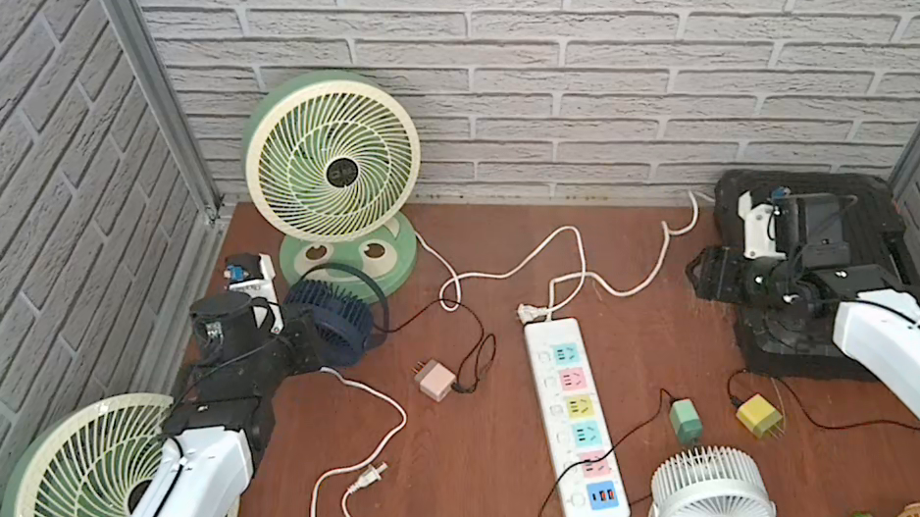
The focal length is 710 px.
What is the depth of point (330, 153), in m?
0.92
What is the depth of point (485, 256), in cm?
115.3
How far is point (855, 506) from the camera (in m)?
0.90
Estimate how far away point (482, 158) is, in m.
1.20
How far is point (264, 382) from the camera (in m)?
0.71
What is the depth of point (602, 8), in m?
0.99
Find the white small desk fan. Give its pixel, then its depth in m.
(708, 501), 0.772 m
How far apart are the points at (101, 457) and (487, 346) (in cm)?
50.2
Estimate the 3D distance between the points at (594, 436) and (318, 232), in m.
0.47
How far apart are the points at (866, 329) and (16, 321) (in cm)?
87.9
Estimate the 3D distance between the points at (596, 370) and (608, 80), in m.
0.44
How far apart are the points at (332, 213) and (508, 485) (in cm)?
43.2
